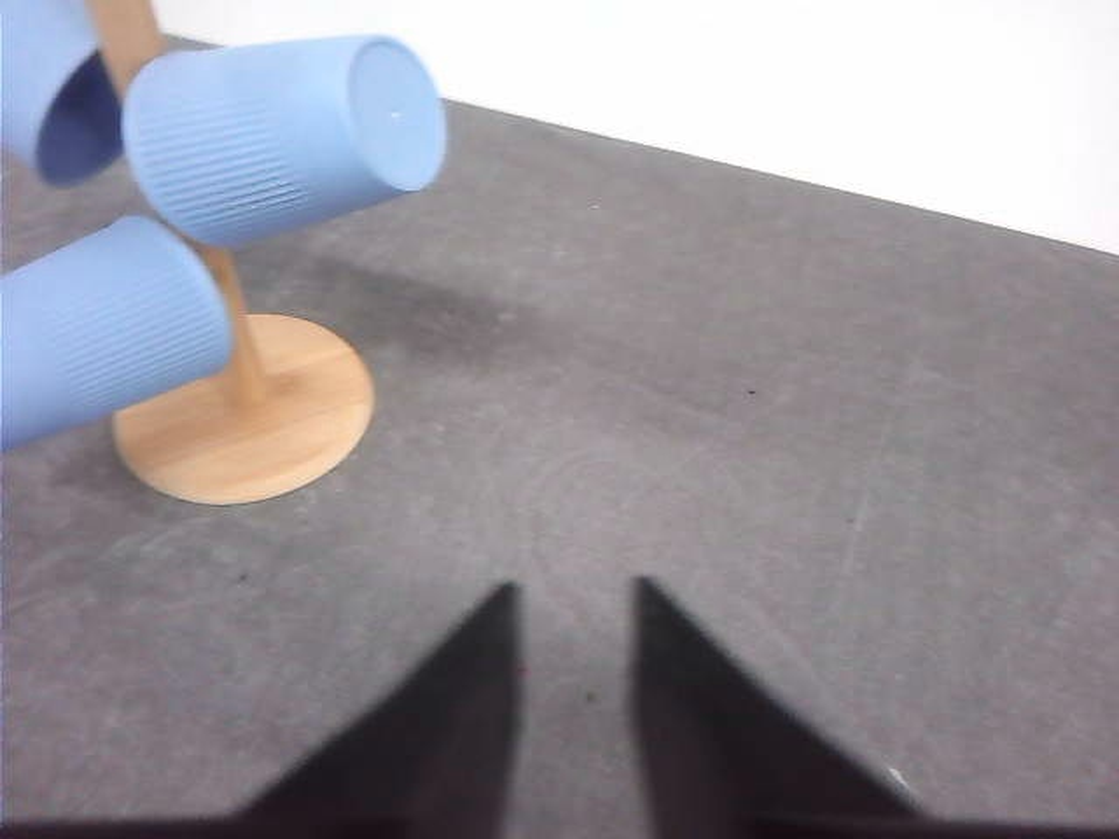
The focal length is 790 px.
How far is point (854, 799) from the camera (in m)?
0.07
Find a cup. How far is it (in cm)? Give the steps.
Location: (254, 144)
Edge pixels: (128, 156), (445, 126)
Size in pixels = sqrt((445 - 128)^2 + (156 - 126)^2) = 318 px
Actual size: about 12.2 cm
Distance = focal length * actual size / size in pixels = 790 * 12.2 / 318 = 30.3 cm
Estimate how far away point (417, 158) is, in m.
0.31
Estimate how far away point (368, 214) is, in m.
0.64
